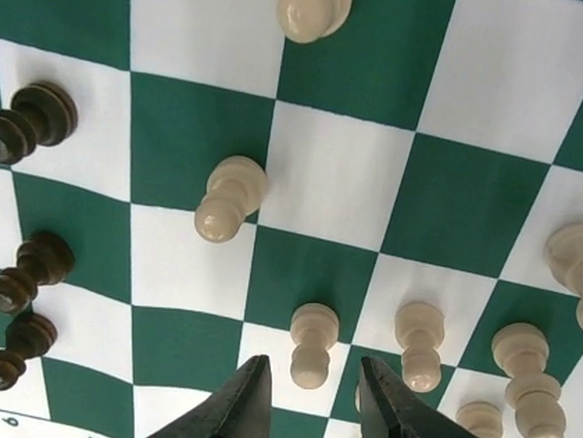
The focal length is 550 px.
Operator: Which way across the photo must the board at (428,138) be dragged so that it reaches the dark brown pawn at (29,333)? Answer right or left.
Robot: left
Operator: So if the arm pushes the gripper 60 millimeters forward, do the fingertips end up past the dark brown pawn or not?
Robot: yes
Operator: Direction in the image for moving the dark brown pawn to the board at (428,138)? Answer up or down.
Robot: up
